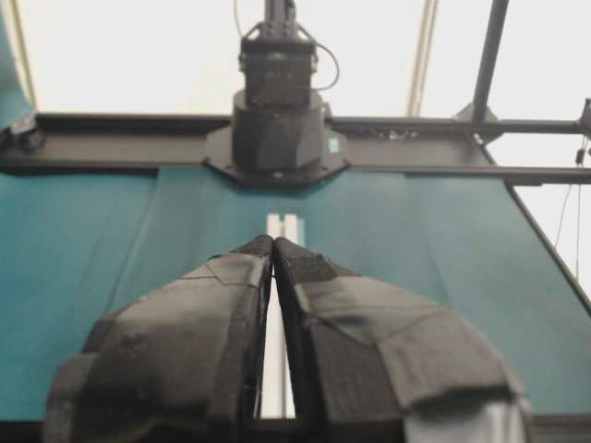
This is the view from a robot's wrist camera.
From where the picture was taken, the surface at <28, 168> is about 69.3cm away.
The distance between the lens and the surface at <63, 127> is 79.3cm.
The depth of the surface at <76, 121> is 79.1cm.
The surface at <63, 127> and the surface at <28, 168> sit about 11.8cm from each other.
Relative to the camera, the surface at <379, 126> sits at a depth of 80.9cm.
